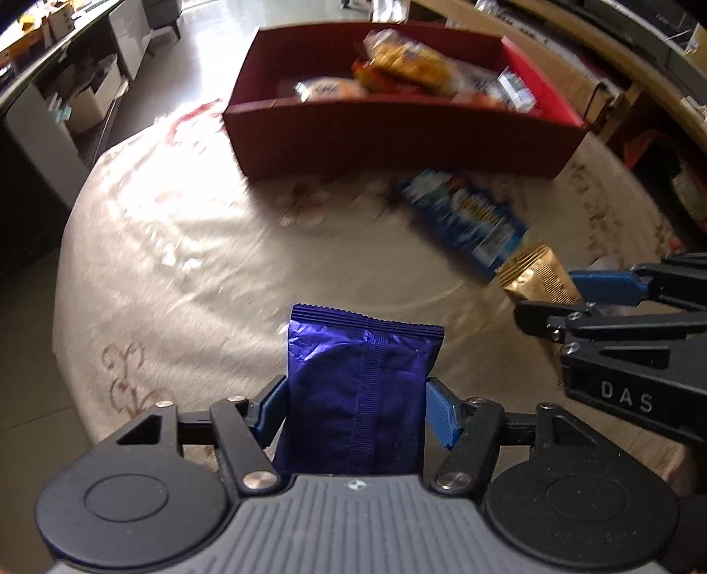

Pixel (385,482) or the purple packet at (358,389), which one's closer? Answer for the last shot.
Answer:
Pixel (385,482), by the look of it.
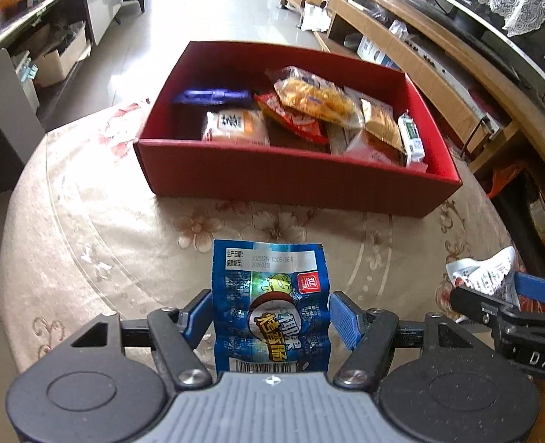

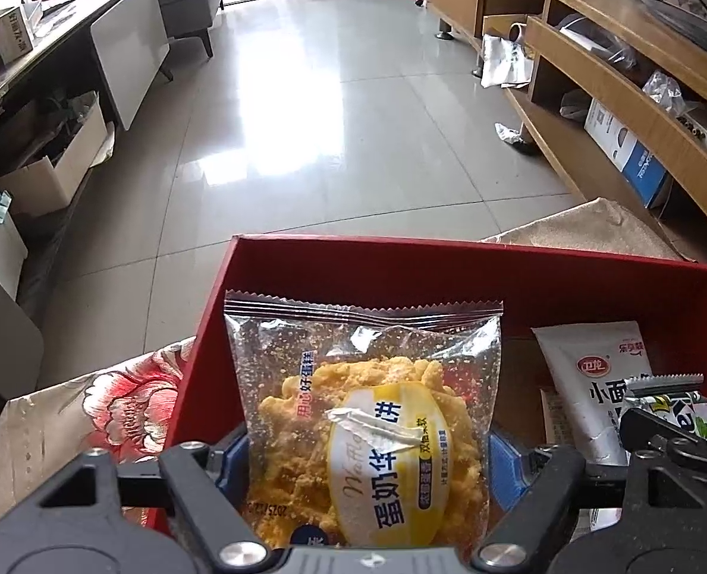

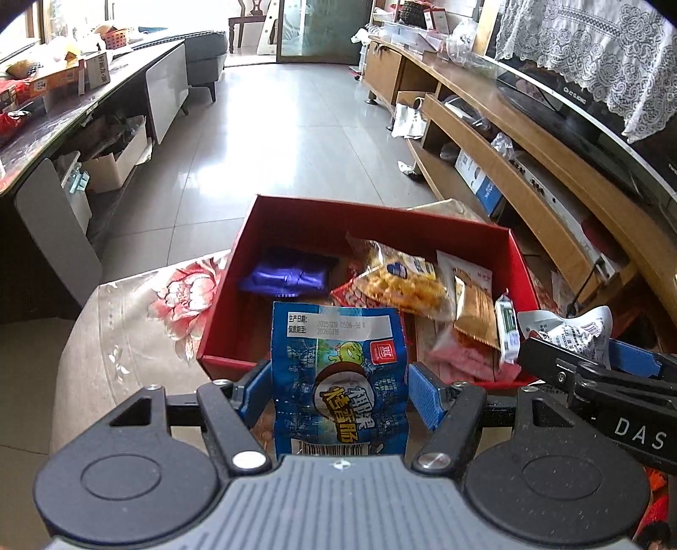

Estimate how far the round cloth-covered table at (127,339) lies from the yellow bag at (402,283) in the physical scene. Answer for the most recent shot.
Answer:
Best guess: 264 mm.
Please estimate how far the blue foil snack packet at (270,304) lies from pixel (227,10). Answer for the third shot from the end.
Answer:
They're about 1588 mm apart.
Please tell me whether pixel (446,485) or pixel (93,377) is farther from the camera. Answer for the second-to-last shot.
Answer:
Probably pixel (93,377).
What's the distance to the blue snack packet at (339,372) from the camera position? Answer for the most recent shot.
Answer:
About 140 mm.
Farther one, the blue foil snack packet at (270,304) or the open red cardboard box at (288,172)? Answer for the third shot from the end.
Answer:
I think the open red cardboard box.
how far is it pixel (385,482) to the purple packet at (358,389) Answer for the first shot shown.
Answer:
Roughly 79 mm in a straight line.
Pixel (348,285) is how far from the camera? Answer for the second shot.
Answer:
Around 220 mm.
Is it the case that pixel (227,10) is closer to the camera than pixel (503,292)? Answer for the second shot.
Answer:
no
